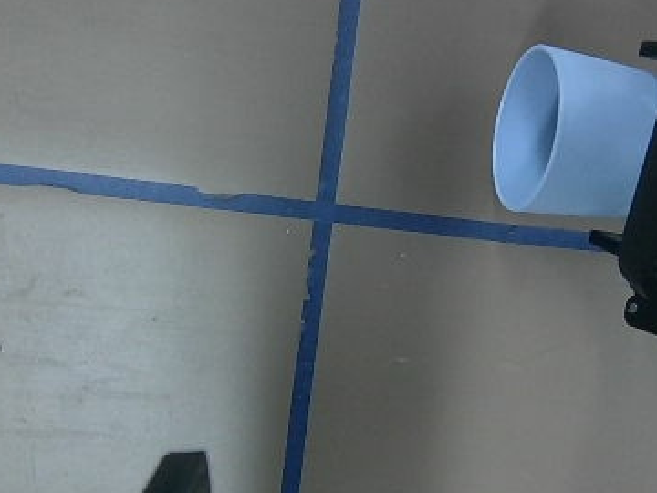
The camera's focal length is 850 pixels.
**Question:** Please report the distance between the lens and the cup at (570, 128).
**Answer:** approximately 14.1 inches

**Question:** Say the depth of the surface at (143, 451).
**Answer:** approximately 17.7 inches

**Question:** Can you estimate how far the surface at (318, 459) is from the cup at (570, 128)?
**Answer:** approximately 8.6 inches

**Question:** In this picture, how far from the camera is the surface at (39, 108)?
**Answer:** approximately 16.6 inches

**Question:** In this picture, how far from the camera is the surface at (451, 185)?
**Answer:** approximately 17.2 inches

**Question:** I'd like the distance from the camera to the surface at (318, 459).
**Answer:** approximately 17.9 inches

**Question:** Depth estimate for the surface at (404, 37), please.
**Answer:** approximately 16.7 inches

